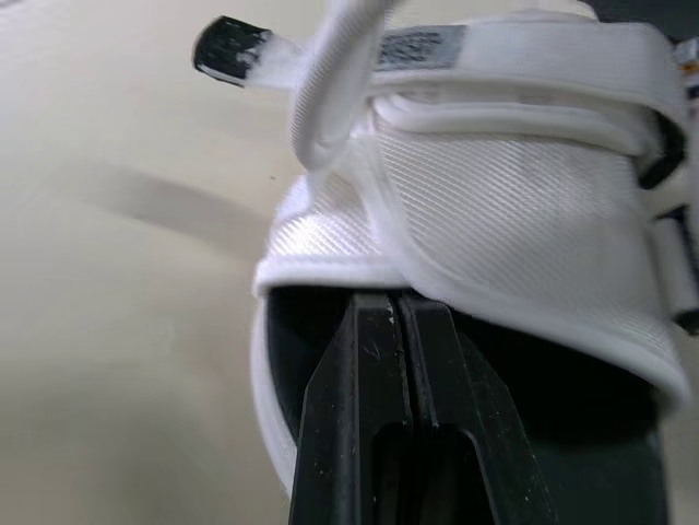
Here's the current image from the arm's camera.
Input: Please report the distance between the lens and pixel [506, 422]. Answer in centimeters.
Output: Somewhere near 6.0 centimeters.
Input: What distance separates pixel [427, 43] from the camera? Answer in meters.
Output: 0.101 meters from the camera.
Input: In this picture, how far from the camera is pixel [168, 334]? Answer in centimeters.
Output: I'd say 11.0 centimeters.
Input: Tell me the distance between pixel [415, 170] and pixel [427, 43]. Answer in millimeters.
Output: I get 33 millimeters.
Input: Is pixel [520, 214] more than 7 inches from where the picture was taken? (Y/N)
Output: N
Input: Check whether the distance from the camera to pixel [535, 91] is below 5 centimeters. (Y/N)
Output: N
